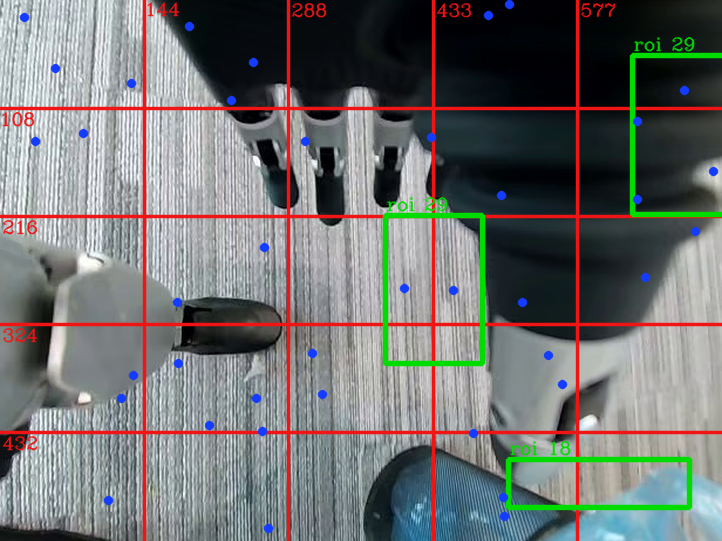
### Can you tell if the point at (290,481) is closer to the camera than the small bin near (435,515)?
no

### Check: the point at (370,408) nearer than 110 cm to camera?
yes

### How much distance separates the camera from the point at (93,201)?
About 41 cm.

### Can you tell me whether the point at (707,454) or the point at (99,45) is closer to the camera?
The nearer one is the point at (99,45).

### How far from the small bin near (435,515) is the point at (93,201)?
They're about 51 cm apart.

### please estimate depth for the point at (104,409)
Maybe 39 cm.

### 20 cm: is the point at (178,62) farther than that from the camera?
yes

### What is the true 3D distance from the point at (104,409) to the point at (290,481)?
They're about 23 cm apart.

